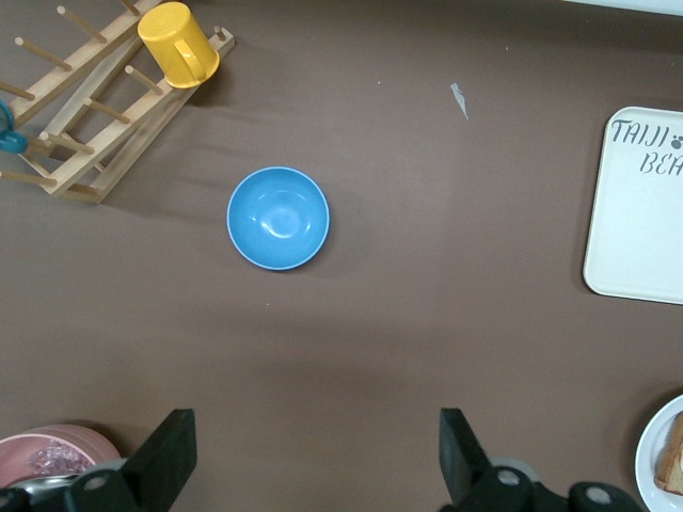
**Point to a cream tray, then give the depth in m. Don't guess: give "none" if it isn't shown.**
(638, 213), 0.578 m

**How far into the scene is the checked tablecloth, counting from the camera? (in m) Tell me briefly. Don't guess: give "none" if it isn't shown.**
none

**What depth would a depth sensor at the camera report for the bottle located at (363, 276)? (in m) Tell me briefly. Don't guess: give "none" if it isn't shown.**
none

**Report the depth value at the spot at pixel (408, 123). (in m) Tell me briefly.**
The spot at pixel (408, 123) sits 0.578 m from the camera.

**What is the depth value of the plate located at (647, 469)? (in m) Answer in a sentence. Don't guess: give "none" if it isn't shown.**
The range from the camera to the plate located at (647, 469) is 0.576 m.

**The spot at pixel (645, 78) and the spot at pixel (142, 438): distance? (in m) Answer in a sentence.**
The spot at pixel (645, 78) and the spot at pixel (142, 438) sit about 0.887 m from each other.

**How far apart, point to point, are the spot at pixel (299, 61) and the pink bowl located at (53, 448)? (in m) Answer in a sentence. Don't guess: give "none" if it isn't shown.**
Measured point to point, the spot at pixel (299, 61) and the pink bowl located at (53, 448) are 0.635 m apart.

